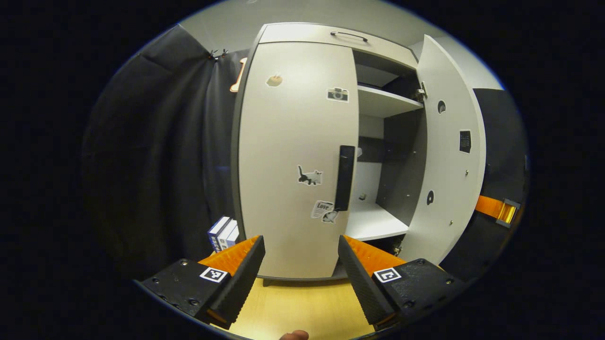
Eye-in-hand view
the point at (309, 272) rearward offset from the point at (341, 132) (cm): 7.9
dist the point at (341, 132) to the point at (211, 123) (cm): 74.1
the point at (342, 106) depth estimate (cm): 28.7
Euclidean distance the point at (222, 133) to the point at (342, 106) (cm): 66.9
